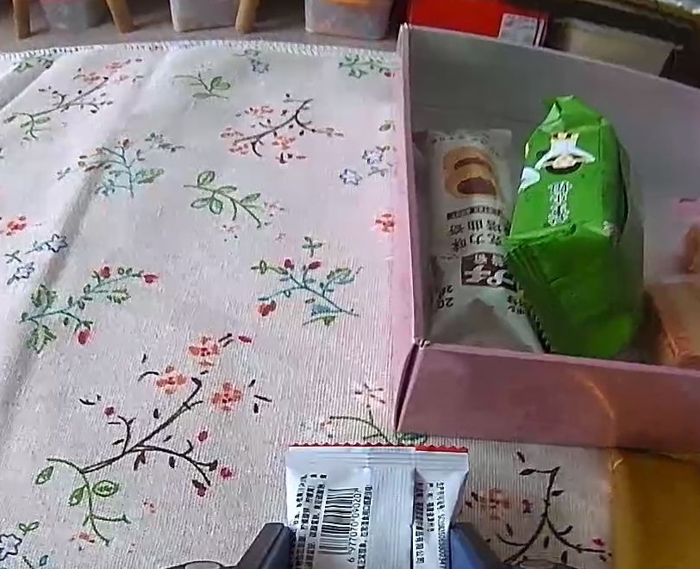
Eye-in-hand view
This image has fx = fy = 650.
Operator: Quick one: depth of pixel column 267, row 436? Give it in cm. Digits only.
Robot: 19.0
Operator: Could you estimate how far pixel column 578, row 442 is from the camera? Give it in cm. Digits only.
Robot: 19.1
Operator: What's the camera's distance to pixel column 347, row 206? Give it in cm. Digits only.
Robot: 26.4
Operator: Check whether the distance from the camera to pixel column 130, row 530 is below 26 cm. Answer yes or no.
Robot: yes
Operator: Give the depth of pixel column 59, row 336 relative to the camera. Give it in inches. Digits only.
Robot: 8.2
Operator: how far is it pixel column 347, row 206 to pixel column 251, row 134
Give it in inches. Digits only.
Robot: 2.6
